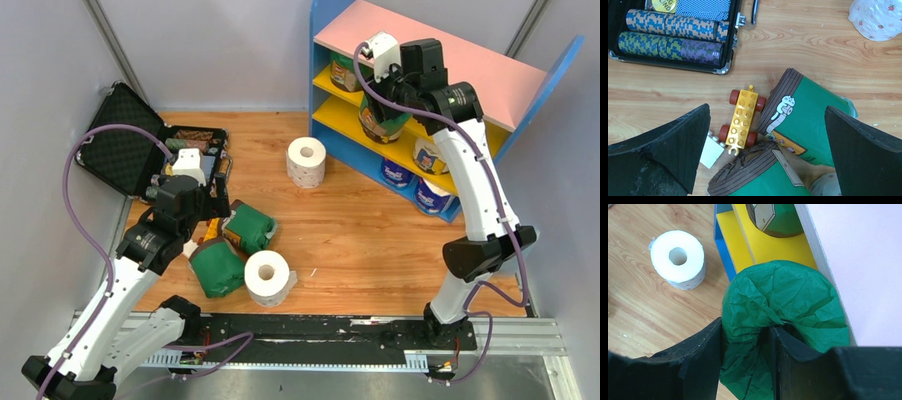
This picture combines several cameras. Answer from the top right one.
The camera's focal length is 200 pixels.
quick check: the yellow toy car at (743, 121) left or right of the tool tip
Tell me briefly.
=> Horizontally, the yellow toy car at (743, 121) is offset from the gripper to the left.
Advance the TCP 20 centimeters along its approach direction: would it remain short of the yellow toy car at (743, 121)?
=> no
